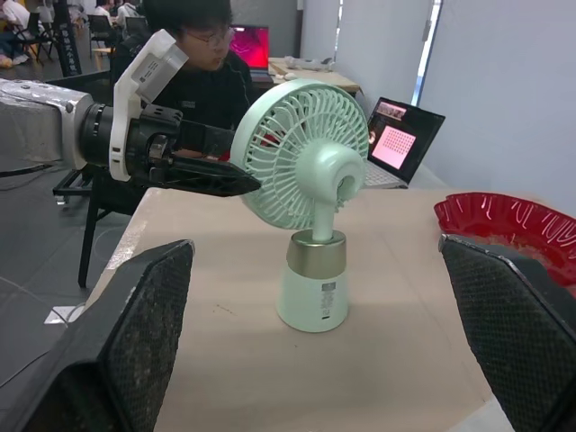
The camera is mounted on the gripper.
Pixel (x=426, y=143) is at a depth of 96.6 centimeters.
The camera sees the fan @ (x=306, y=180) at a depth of 30.5 centimeters.
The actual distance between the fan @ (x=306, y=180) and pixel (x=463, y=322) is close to 22.4 centimeters.
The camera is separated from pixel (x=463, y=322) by 9.0 centimeters.
